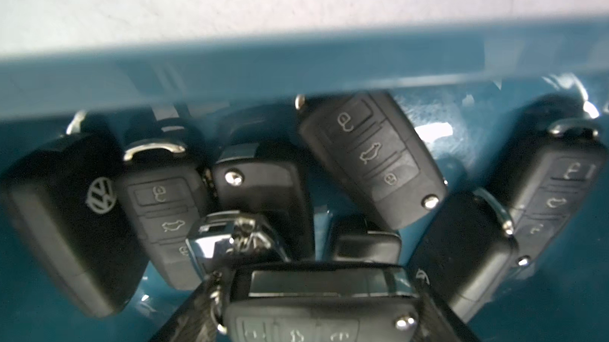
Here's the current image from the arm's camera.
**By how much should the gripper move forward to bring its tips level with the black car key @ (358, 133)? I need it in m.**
0.010 metres

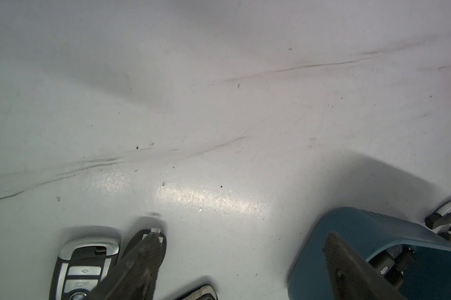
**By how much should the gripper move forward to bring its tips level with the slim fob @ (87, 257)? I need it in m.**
0.031 metres

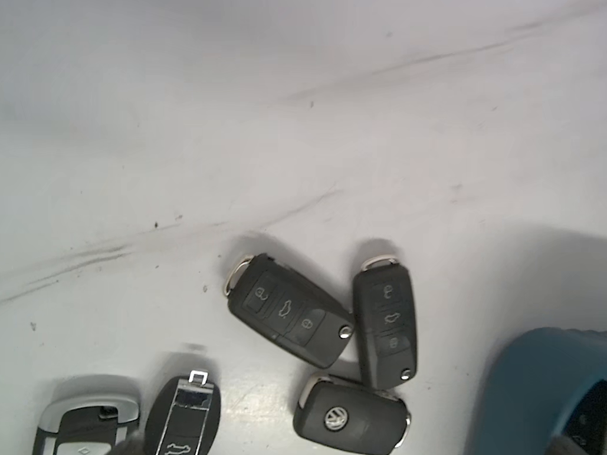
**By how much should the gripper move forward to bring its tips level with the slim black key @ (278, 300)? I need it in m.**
0.096 metres

